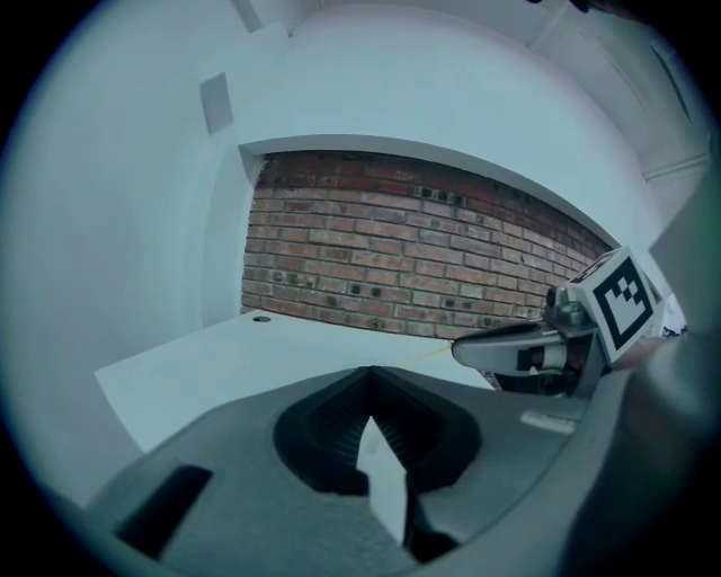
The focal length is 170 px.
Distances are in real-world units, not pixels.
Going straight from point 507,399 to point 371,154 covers 0.760 meters.
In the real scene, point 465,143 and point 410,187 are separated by 0.248 meters, point to point.
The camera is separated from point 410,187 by 0.568 meters.
